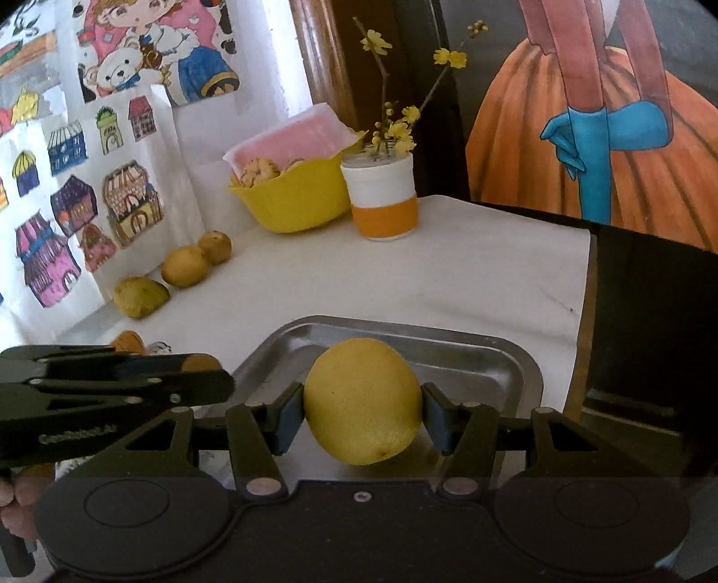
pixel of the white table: (x=471, y=278)
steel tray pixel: (x=507, y=363)
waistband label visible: NO.
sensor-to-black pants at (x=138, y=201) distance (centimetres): Not found.
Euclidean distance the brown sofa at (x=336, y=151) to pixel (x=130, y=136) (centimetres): Not in frame.
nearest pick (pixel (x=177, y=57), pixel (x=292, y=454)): pixel (x=292, y=454)
